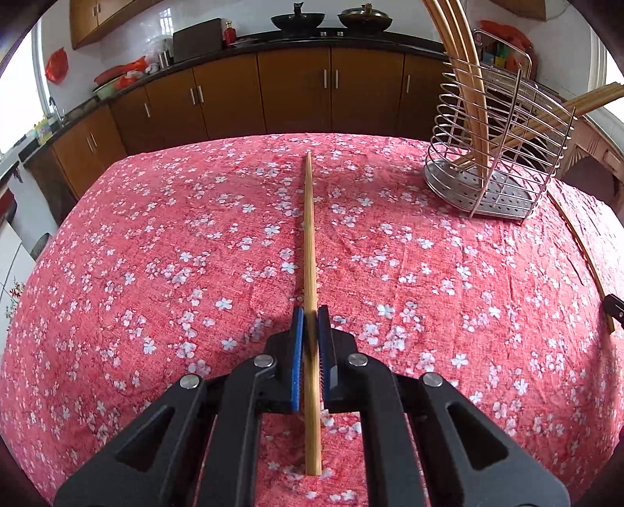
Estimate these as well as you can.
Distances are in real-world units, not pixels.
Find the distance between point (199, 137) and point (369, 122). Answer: 102.1 cm.
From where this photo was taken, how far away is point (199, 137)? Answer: 126.1 cm.
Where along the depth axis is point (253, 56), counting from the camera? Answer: 88.6 cm.
